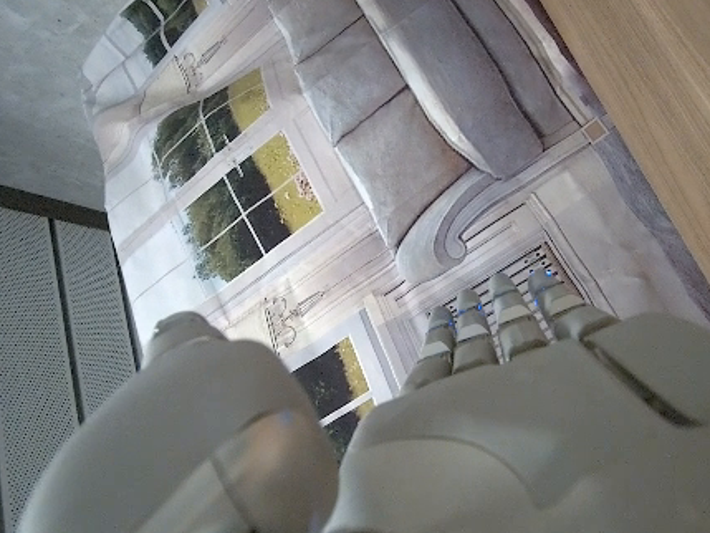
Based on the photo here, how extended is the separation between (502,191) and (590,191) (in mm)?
113

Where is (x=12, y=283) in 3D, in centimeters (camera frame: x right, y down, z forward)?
(-102.0, 5.2, 132.8)

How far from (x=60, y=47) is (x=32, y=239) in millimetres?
617

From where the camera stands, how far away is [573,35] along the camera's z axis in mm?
443

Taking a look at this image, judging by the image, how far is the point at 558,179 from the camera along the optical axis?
0.458m

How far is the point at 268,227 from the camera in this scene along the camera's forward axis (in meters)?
0.654

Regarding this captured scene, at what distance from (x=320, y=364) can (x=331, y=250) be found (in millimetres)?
165

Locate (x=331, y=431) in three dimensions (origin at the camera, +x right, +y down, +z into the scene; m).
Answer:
(-0.029, 0.217, 0.533)

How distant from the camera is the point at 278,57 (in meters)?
0.734

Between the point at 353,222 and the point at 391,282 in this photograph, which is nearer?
the point at 391,282

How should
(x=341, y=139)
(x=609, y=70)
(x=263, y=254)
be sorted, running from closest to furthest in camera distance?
(x=609, y=70) → (x=341, y=139) → (x=263, y=254)

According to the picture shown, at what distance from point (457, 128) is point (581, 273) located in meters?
0.261

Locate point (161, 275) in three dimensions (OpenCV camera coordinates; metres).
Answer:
(-0.336, 0.016, 0.730)

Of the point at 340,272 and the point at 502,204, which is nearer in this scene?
the point at 502,204

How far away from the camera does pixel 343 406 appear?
533 millimetres

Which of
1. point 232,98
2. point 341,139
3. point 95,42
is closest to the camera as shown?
point 341,139

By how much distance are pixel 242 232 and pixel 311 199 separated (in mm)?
138

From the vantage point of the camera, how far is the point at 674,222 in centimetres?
38.1

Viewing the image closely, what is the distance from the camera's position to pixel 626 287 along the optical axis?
0.400 meters

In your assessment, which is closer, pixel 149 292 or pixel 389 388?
pixel 389 388

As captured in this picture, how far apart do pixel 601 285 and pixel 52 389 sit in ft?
4.978

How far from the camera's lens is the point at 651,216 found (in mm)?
403

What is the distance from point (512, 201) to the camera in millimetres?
480
